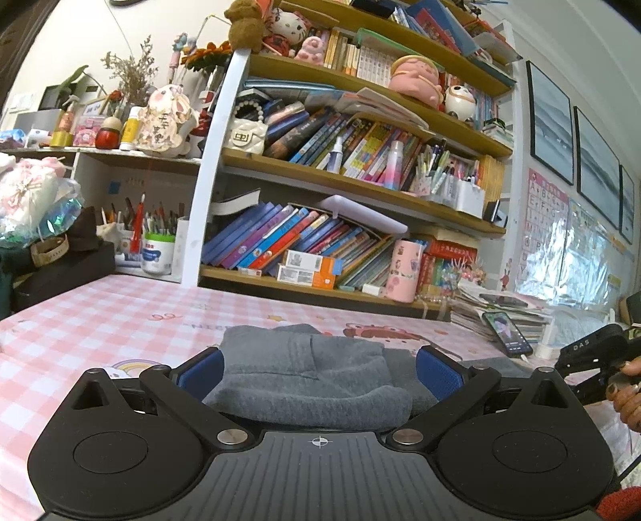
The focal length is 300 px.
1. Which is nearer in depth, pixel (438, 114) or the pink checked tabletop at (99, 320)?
pink checked tabletop at (99, 320)
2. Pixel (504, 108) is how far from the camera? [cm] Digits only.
85.8
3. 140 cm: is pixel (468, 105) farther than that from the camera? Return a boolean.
False
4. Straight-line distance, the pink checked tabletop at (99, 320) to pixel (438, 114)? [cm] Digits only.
94.5
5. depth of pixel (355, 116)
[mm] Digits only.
768
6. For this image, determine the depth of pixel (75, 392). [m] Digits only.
0.064
